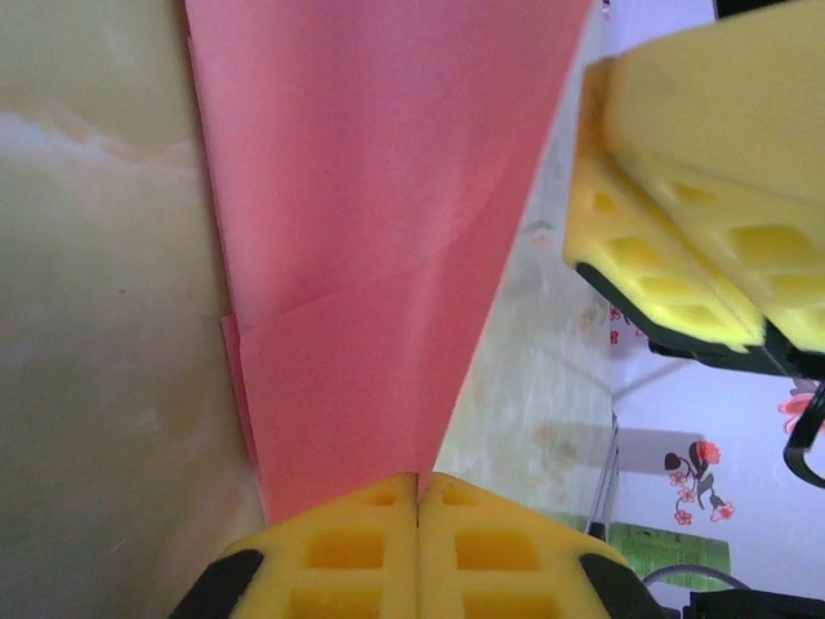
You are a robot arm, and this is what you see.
To reach the paper near (377, 129), how far do I go left or right, up or down, forward or back? [millimetres]
Answer: left by 9, up by 54, forward by 38
